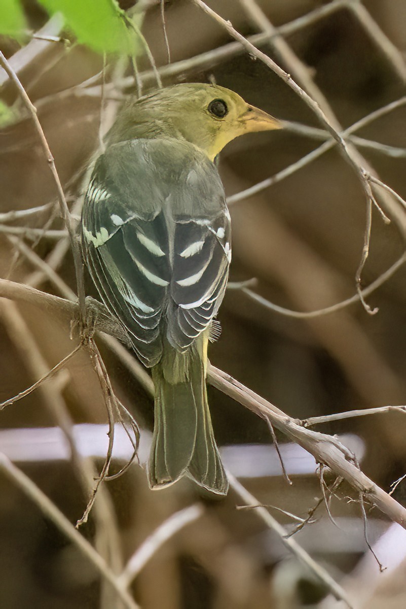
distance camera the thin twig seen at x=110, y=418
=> 0.397 m
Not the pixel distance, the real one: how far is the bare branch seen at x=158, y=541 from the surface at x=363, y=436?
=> 0.097 m
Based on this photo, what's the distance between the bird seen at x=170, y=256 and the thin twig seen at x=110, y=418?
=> 0.070 m
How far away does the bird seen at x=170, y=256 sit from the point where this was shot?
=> 0.388 m
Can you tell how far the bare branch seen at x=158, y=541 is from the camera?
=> 0.410 m
